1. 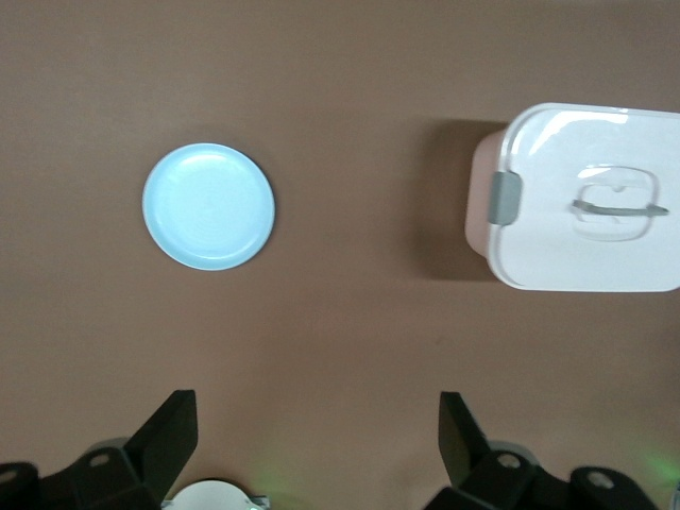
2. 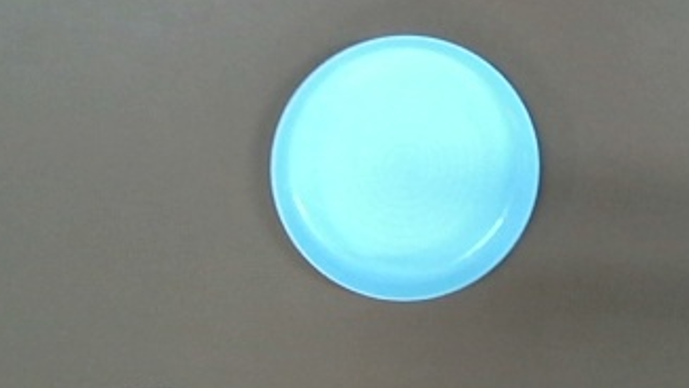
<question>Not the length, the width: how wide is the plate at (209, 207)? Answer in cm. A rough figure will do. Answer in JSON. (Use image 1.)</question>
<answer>{"result_cm": 19}</answer>
